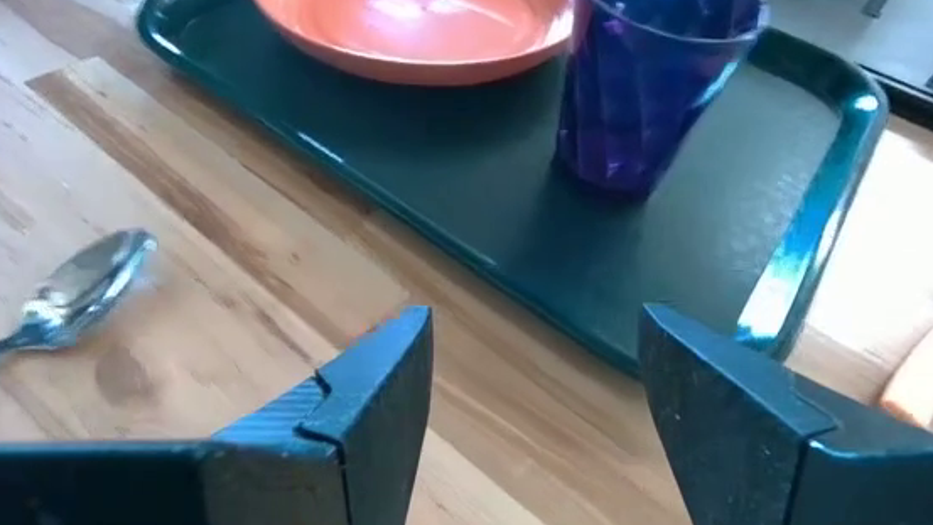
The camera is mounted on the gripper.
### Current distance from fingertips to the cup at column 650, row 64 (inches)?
About 7.2 inches.

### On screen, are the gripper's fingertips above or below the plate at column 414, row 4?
Below.

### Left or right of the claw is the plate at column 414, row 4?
Left.

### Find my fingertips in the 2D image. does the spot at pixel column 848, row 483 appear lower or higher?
Lower.

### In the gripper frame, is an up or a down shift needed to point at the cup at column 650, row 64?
Up.

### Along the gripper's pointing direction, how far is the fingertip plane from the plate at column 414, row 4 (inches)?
About 14.3 inches.

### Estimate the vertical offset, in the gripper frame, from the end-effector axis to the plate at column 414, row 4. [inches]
Up: 2.9 inches.

